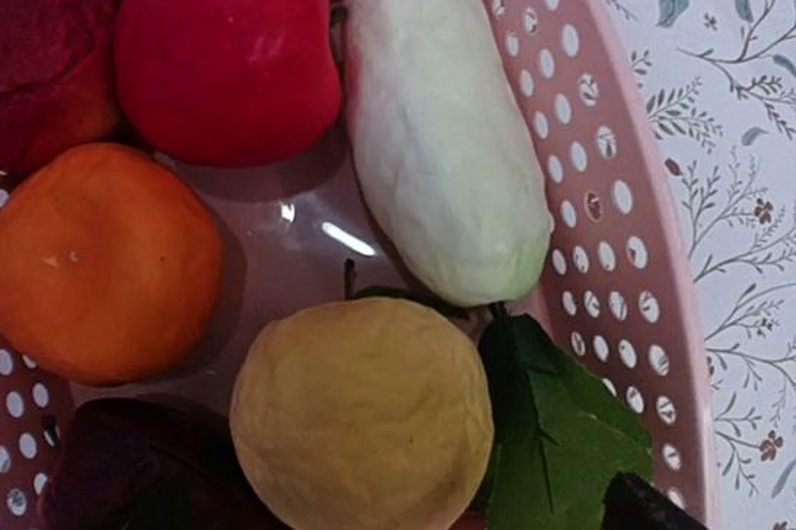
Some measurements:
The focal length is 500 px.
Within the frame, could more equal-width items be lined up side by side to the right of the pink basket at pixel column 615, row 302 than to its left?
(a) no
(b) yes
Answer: (a)
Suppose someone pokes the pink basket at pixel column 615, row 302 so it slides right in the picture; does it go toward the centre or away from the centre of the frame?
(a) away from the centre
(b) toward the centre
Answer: (a)
